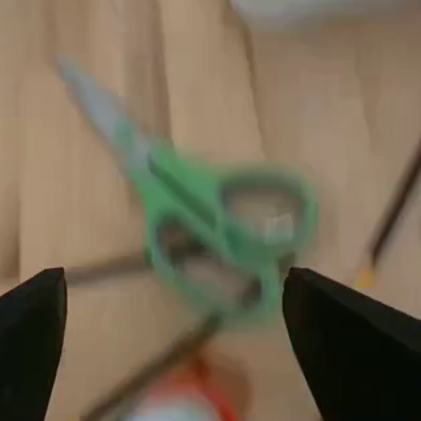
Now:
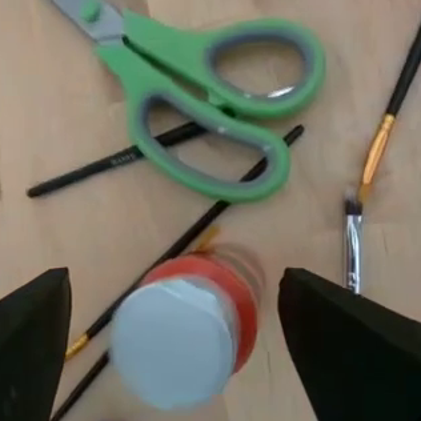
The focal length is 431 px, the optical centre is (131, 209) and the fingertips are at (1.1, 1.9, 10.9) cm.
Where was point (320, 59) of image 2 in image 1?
[314, 206]
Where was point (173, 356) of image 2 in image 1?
out of view
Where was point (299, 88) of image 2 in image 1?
[294, 228]
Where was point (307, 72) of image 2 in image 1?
[302, 215]
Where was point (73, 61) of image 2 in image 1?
[101, 173]
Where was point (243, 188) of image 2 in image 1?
[237, 310]
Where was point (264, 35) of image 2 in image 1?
[269, 179]
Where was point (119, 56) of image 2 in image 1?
[142, 176]
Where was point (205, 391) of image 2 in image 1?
out of view
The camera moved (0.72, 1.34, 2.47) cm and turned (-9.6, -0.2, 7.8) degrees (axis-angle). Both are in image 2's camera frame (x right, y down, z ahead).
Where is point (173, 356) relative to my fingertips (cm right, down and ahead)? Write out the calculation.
In image 1: out of view, so can't triangulate
Depth ≈ 10.4 cm
Right of the camera = (x - centre x) * depth / focal length = (173 - 131) * 10.4 / 431 = 1.0 cm
Down from the camera = (y - centre y) * depth / focal length = (356 - 209) * 10.4 / 431 = 3.5 cm
Offset = (right, down, depth) - fingertips = (1.0, 3.5, 10.4) - (1.1, 1.9, 10.9) = (-0.1, 1.6, -0.5) cm
Would closing now pinch that exact spot? maybe
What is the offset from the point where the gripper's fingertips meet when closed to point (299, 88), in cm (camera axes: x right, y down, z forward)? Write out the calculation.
In image 1: (294, 228)
Lens distortion: small
Corrected for the turn = (294, 228) rotated by (9.6, 0.2, -7.8) degrees = (294, 133)
Parallax in y = 133 - 88 = 45 px
Pixels from centre = 133 - 209 = -76 px
Depth = (focal length * move down - pixels from centre * move ahead) / parallax = (431 * 1.34 - (-76) * 2.47) / 45 = (577.54 - (-187.72)) / 45 = 765.26 / 45 = 17.0 cm
Right of the camera = (x - centre x) * depth / focal length = (299 - 131) * 17.0 / 431 = 6.6 cm
Down from the camera = (y - centre y) * depth / focal length = (88 - 209) * 17.0 / 431 = -4.8 cm
Offset = (right, down, depth) - fingertips = (6.6, -4.8, 17.0) - (1.1, 1.9, 10.9) = (5.5, -6.7, 6.1) cm
Would closing now pinch that exact spot? no
